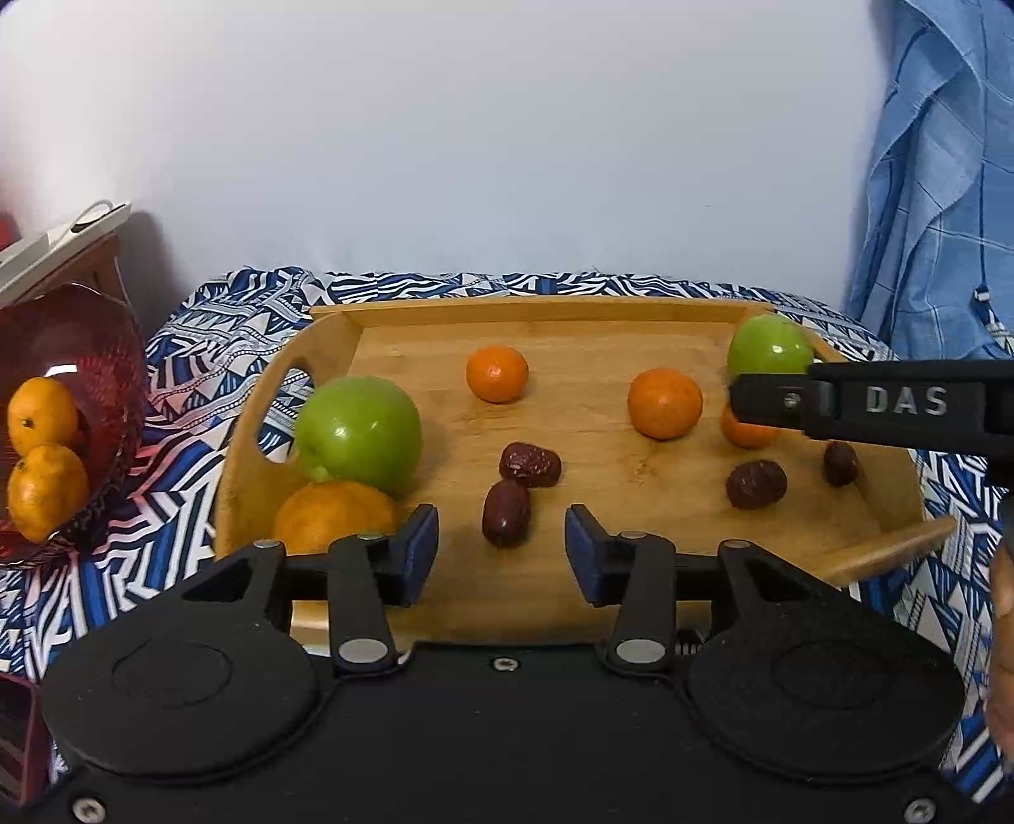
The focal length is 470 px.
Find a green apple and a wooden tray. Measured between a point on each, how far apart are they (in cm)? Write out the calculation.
Green apple: at (357, 427), depth ≈ 18.2 cm
Wooden tray: at (586, 347), depth ≈ 31.7 cm
Offset across the image ≈ 12.3 cm
Depth offset = 31.7 − 18.2 = 13.5 cm
Distance = √(offset across the image² + depth offset²) = √(12.3² + 13.5²) = 18.3 cm
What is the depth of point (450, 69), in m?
0.383
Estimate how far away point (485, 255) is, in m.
0.509
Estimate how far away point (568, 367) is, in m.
0.298
